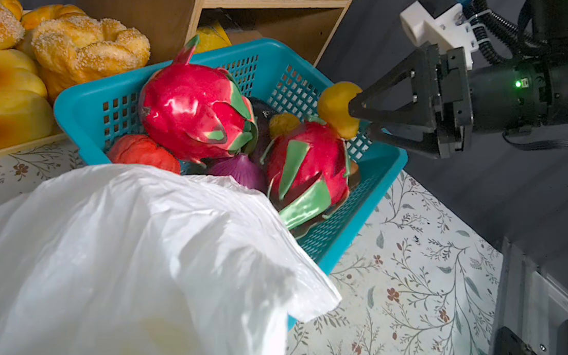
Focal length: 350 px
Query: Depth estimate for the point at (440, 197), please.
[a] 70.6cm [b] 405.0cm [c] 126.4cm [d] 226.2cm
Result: a
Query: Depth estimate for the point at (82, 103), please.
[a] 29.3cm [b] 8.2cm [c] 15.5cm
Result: a
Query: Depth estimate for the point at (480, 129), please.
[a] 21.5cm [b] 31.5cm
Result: b
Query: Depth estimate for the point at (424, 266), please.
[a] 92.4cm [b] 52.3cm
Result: b
